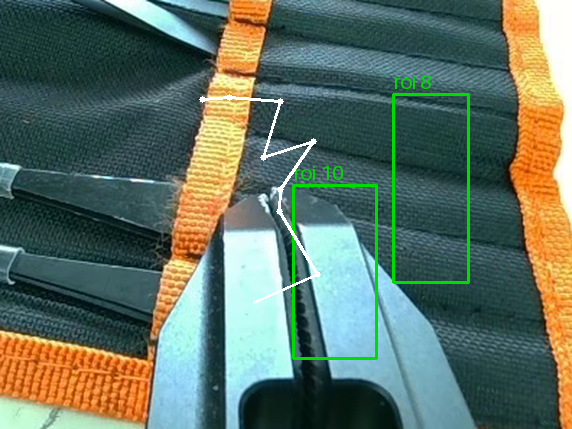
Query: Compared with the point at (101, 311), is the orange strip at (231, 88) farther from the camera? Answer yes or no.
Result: yes
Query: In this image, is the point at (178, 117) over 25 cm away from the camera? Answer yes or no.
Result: no
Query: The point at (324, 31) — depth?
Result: 13.4 cm
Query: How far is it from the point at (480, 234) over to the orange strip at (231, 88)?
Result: 5.8 cm
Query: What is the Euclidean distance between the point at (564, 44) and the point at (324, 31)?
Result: 5.6 cm
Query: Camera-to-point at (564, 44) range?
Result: 13.7 cm
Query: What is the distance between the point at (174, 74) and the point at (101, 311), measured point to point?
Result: 5.6 cm
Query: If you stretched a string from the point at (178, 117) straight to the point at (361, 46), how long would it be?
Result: 4.8 cm
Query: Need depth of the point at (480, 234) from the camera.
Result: 11.3 cm
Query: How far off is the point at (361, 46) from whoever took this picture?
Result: 13.5 cm
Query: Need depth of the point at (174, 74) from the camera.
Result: 12.3 cm
